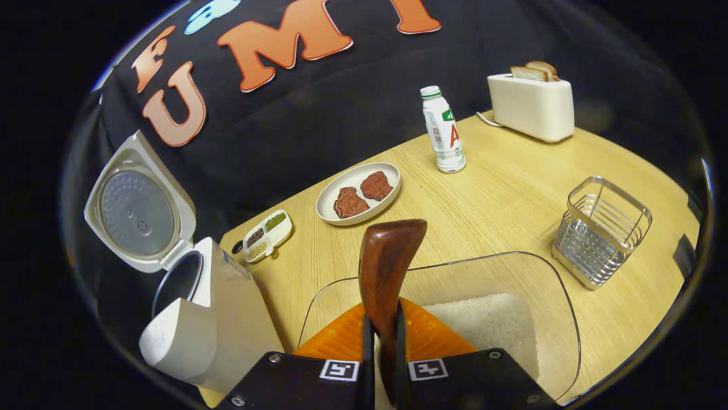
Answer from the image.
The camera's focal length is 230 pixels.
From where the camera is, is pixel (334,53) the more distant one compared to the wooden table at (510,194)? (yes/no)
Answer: yes
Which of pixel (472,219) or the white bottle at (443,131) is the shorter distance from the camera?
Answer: pixel (472,219)
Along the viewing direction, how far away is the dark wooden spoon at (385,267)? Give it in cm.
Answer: 9.2 centimeters
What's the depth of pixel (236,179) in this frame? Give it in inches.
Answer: 25.6 inches
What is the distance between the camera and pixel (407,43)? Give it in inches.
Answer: 18.8 inches
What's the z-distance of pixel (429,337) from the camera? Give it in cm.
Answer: 8.8 centimeters
